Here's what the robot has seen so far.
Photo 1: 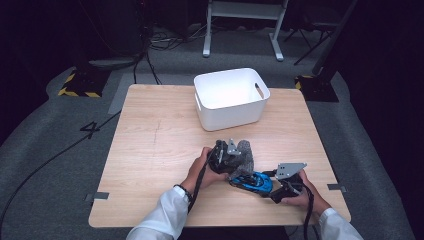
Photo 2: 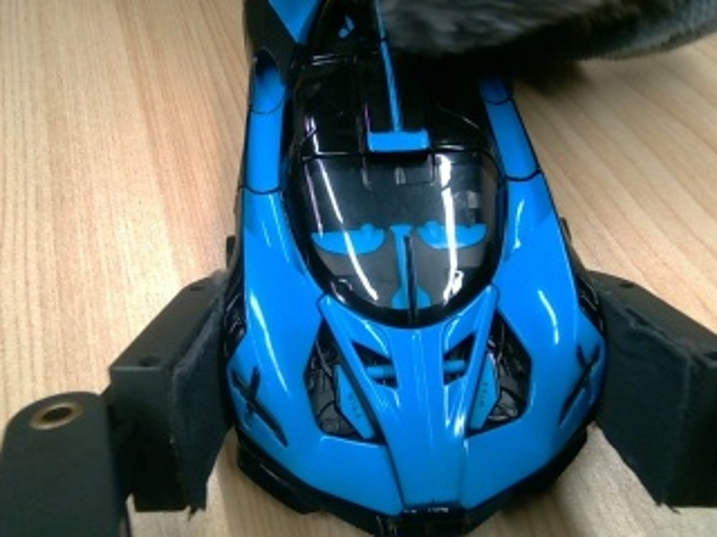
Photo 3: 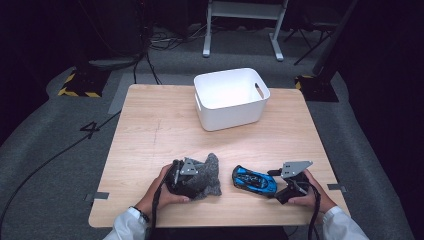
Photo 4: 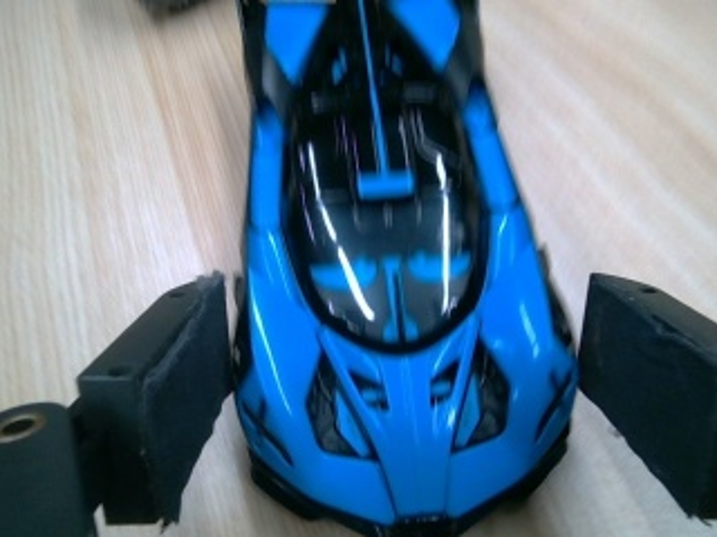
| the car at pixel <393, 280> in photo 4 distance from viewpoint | 3 inches |
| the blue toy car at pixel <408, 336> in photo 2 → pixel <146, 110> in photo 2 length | 5 inches |
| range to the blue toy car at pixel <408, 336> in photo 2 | 3 inches |
